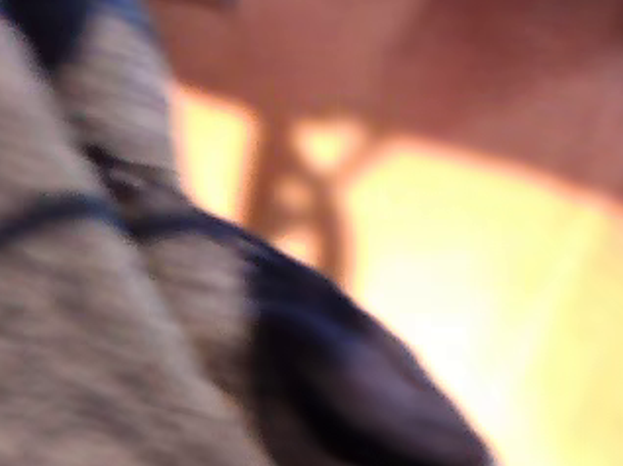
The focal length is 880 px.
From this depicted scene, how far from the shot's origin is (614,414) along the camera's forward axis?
0.15 m

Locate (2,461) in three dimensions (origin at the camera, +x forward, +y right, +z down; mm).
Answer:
(129, -43, 32)

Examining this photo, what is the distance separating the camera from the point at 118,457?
0.13 metres

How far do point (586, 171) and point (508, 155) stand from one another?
1.6cm

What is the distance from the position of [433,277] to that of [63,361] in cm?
6.1

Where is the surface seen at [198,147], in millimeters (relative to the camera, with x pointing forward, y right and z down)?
(153, -18, -14)

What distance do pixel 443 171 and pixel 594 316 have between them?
1.49 inches

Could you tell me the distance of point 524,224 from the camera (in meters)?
0.16

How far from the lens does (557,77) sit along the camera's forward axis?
171 mm

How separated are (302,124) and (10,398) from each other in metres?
0.07

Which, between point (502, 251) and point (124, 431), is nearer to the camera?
point (124, 431)

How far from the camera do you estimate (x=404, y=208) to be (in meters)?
0.15

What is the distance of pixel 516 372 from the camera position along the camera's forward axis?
0.15 metres

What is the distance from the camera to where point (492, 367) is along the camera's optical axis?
14.8 centimetres

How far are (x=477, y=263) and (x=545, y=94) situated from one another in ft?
0.12

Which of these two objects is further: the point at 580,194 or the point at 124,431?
the point at 580,194

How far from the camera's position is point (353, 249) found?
151 millimetres

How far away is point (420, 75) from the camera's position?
0.543ft

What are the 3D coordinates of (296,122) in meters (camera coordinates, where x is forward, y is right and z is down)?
(0.158, -0.002, -0.019)

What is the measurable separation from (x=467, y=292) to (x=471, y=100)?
0.123ft
